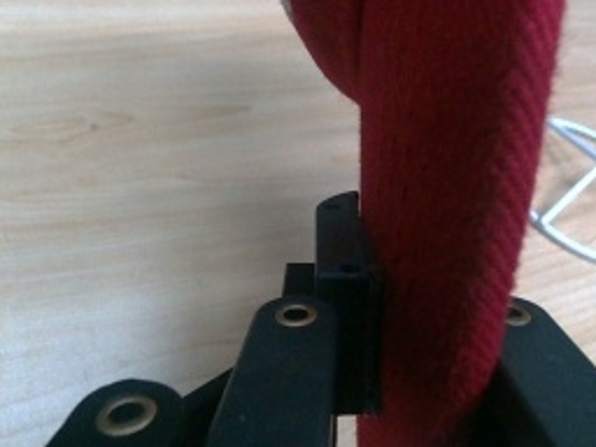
Estimate the distance between the camera and the point at [497, 240]. Answer in millimetres.
Answer: 61 mm
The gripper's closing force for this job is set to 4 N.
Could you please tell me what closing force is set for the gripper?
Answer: 4 N
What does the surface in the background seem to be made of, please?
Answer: It seems to be made of light-coloured wood or a wood-look material.
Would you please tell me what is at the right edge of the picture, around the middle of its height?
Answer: A pale, wire-like object
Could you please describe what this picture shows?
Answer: A black robot gripper is holding a piece of dark red fabric above a light wood-grain surface, with part of a pale wire-like object visible at the right edge.
What's the camera depth reading for the cloth at [450, 173]? Answer in millimetres.
Answer: 62 mm
